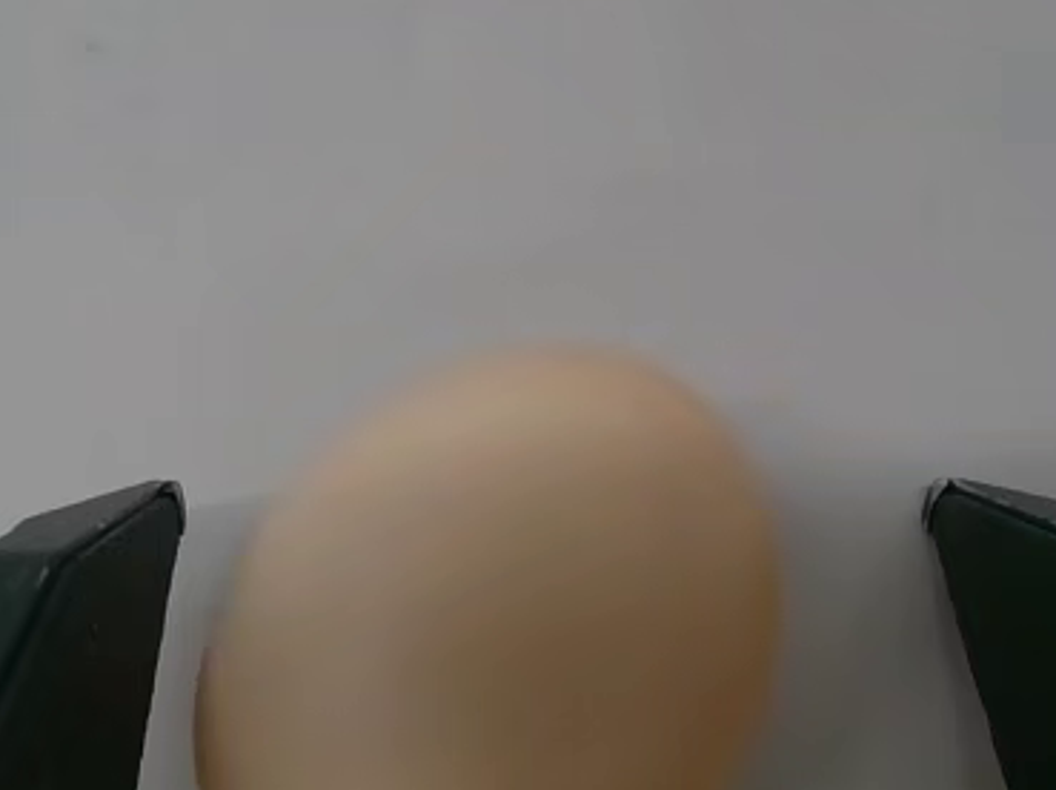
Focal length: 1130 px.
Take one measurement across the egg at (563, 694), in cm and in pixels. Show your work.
Actual size: about 4.1 cm
Edge pixels: (253, 539), (734, 780)
Size in pixels = sqrt((734 - 253)^2 + (780 - 539)^2) = 538 px
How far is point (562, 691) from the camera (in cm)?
7.8
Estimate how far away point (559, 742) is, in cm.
7.7
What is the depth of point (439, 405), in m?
0.089
